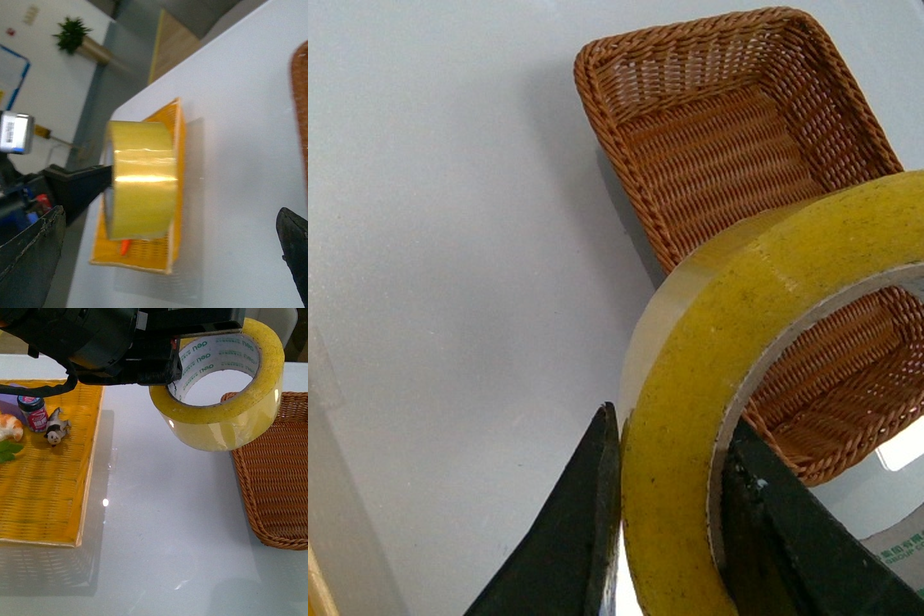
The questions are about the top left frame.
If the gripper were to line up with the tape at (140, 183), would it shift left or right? left
